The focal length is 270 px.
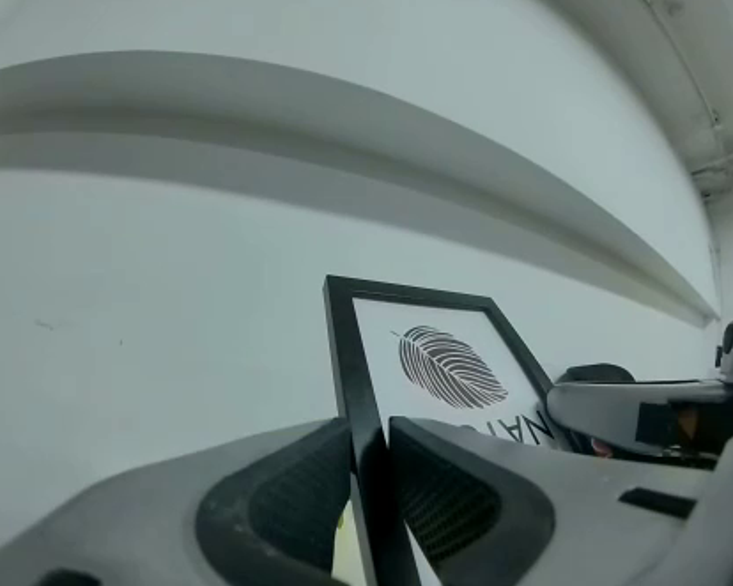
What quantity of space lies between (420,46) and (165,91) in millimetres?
503

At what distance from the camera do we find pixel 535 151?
0.48m

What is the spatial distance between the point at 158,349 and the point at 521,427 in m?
0.49

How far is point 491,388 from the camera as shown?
0.498 feet

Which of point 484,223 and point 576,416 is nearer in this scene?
point 576,416

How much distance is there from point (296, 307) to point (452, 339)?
33.0cm

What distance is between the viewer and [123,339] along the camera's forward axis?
0.34 meters

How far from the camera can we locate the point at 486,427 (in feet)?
0.45

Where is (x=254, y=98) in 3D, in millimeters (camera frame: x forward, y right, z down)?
(394, -203, -351)

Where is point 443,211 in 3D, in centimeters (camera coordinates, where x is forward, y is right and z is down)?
(56.9, 17.3, -18.3)

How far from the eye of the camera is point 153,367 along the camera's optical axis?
1.175 feet

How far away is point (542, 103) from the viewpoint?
21.19 inches

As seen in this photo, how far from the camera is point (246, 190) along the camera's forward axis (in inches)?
17.16

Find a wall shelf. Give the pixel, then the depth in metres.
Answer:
(243, 138), 0.440 metres

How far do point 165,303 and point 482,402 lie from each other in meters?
0.46

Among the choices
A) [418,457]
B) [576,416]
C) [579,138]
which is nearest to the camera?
[418,457]

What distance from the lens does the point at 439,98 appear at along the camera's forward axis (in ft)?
1.33

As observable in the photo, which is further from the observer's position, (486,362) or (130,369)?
(130,369)
